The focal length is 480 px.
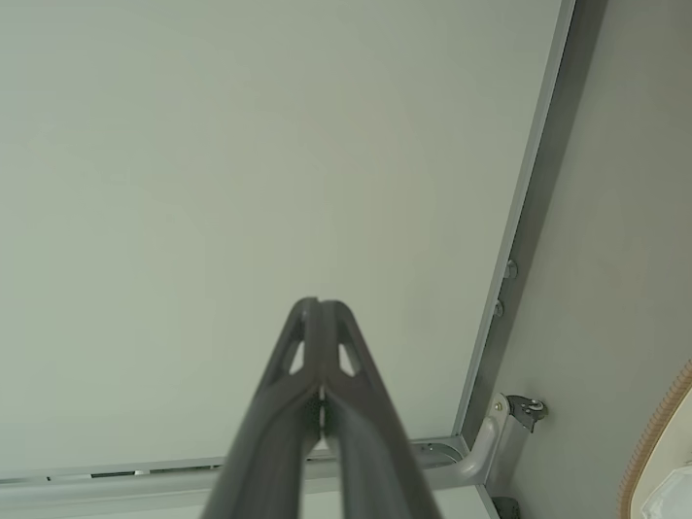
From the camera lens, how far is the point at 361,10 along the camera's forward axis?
620mm

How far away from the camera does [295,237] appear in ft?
2.480

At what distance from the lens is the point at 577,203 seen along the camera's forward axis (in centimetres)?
75.8

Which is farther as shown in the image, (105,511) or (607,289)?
(105,511)

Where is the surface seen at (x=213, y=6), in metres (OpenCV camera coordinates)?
(-0.165, -0.316, 0.588)

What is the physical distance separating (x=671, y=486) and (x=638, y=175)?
14.86 inches

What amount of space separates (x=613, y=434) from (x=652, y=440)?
28.1cm

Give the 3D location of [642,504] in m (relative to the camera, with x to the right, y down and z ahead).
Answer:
(0.281, 0.233, 0.461)

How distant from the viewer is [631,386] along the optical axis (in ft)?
2.166

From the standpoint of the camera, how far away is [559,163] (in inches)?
31.48

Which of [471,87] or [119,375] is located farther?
[119,375]

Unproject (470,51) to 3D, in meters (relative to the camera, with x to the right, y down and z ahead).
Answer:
(0.167, -0.281, 0.666)

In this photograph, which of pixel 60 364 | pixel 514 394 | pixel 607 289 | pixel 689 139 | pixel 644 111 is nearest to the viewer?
pixel 689 139

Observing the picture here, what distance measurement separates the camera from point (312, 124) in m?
0.678

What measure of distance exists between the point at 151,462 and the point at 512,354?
2.456ft

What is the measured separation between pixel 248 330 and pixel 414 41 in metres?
0.519

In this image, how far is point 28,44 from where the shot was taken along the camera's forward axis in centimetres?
55.8

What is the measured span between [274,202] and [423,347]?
403 mm

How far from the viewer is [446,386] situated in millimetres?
970

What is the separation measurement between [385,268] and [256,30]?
411 mm

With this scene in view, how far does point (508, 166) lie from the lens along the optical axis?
2.489 ft

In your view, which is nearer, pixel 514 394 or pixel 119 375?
pixel 119 375

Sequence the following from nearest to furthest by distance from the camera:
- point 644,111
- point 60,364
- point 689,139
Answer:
point 689,139 → point 644,111 → point 60,364
